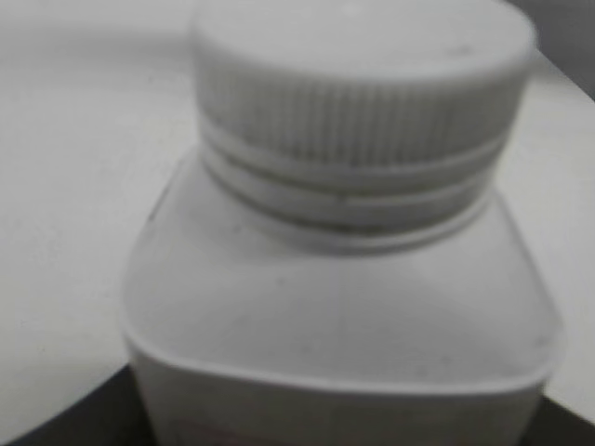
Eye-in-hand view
Question: Guess how far the spot at (108, 203) is from the lens. (Unit: m) Answer in JSON.
Answer: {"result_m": 0.220}

Question: I want to know how far the spot at (96, 14) is from the camera. (Unit: m) Answer in JSON.
Answer: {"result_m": 0.433}

Question: What's the z-distance of the spot at (151, 212) from the camera (m)? Answer in JSON.
Answer: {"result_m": 0.216}

Question: Of the spot at (4, 372) and the spot at (108, 228), which has the smaller depth? Answer in JSON.
Answer: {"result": "spot at (4, 372)"}

Question: I want to know how far the spot at (28, 61) is from the camera. (Unit: m) Answer in JSON.
Answer: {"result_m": 0.343}

Question: Range to the spot at (101, 227) (m)? Answer in JSON.
Answer: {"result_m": 0.207}

Question: I'd like to know the distance between the spot at (108, 228) and the spot at (4, 372). (Unit: m) Answer in JSON.
Answer: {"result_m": 0.073}

